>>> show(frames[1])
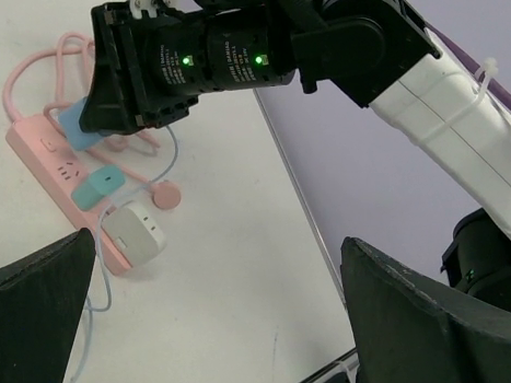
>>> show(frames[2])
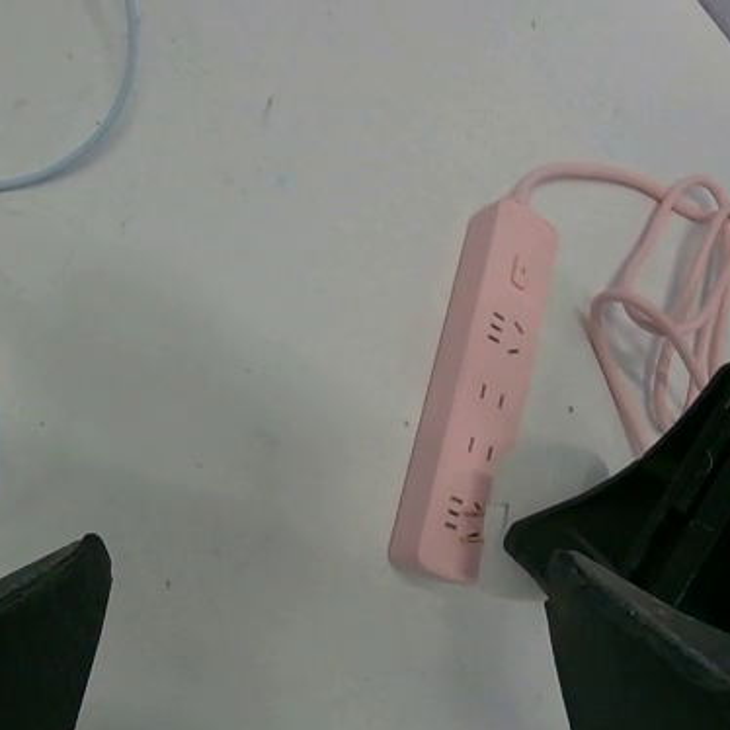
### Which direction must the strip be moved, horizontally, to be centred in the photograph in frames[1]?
Right

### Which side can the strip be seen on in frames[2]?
Right

